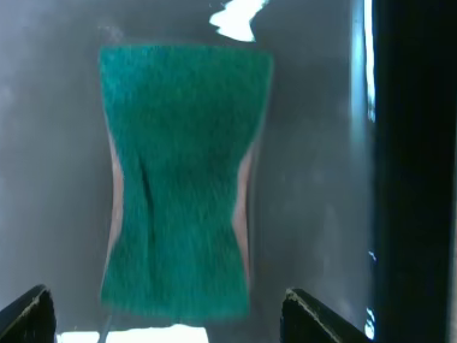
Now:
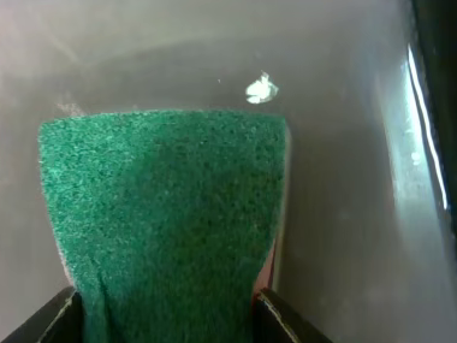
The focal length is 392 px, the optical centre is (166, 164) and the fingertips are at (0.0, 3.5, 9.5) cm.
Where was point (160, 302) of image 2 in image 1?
[179, 167]
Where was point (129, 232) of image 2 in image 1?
[162, 128]
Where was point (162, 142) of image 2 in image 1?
[189, 68]
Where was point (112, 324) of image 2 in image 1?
[147, 184]
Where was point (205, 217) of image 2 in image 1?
[213, 119]
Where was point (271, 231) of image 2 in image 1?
[255, 130]
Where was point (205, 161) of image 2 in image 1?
[216, 83]
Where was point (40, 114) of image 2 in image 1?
[87, 30]
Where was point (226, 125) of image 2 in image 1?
[231, 59]
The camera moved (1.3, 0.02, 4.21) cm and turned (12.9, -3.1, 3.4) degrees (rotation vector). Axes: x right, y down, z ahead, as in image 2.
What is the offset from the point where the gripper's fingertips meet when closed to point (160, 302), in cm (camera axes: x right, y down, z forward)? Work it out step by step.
Match in image 1: (179, 167)
Lens distortion: small
Without the rotation = (179, 167) rotated by (-12.9, 3.1, -3.4) degrees = (204, 256)
Shift in y = 256 - 302 = -46 px
Pixels from centre = 256 - 164 = 92 px
Depth = (focal length * move down - pixels from centre * move ahead) / shift = (392 * 0.02 - 92 * 4.21) / (-46) = (7.84 - 387.32) / (-46) = -379.48 / (-46) = 8.2 cm
Right of the camera = (x - centre x) * depth / focal length = (160 - 166) * 8.2 / 392 = -0.1 cm
Down from the camera = (y - centre y) * depth / focal length = (302 - 164) * 8.2 / 392 = 2.9 cm
From the fingertips = (right, down, depth) - fingertips = (-0.1, 2.9, 8.2) - (0.0, 3.5, 9.5) = (-0.1, -0.6, -1.3) cm
Is that point where the fingertips would close? maybe
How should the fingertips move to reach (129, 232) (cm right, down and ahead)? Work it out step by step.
Match in image 1: (162, 128)
Lens distortion: small
Without the rotation = (162, 128) rotated by (-12.9, 3.1, -3.4) degrees = (184, 216)
Shift in x = 184 - 129 = 55 px
Pixels from centre = 184 - 166 = 18 px
Depth = (focal length * move right - pixels from centre * move ahead) / shift = (392 * 1.3 - 18 * 4.21) / 55 = (509.6 - 75.78) / 55 = 433.82 / 55 = 7.9 cm
Right of the camera = (x - centre x) * depth / focal length = (129 - 166) * 7.9 / 392 = -0.7 cm
Down from the camera = (y - centre y) * depth / focal length = (232 - 164) * 7.9 / 392 = 1.4 cm
From the fingertips = (right, down, depth) - fingertips = (-0.7, 1.4, 7.9) - (0.0, 3.5, 9.5) = (-0.7, -2.1, -1.6) cm
Is that point where the fingertips would close? no
